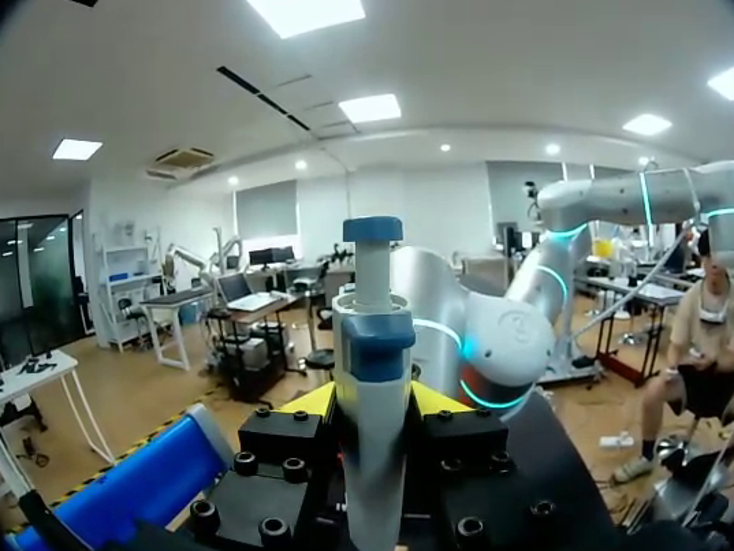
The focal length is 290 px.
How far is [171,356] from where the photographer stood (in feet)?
9.41

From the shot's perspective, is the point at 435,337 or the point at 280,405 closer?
the point at 435,337

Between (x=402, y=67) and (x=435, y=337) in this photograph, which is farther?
(x=402, y=67)

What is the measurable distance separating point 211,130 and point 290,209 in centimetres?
291.0

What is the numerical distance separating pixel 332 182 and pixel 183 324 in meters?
3.76

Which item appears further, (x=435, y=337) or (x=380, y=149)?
(x=380, y=149)

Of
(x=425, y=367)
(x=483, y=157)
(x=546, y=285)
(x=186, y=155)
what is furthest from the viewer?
(x=483, y=157)

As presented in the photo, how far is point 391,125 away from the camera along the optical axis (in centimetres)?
338.4

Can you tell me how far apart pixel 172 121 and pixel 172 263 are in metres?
1.48

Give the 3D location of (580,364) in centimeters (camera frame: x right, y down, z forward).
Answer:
(171.1, 71.5, 179.3)

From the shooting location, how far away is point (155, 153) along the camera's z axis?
9.183 feet

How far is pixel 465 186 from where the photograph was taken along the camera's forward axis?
16.121ft

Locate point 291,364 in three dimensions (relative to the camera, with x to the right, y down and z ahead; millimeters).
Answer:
(-747, 882, 2724)

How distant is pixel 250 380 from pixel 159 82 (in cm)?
263.8

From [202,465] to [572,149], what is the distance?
535.9 centimetres

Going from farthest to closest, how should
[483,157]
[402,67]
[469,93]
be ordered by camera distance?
1. [483,157]
2. [469,93]
3. [402,67]

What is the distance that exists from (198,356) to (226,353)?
49.15 inches

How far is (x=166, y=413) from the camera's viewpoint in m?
1.71

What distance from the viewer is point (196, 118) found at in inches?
89.83

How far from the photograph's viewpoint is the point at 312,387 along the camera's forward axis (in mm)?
2263

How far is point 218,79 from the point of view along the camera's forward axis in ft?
5.69

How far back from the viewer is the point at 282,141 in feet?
11.77

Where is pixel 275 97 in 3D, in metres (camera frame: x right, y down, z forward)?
(-0.882, -1.703, 2.305)
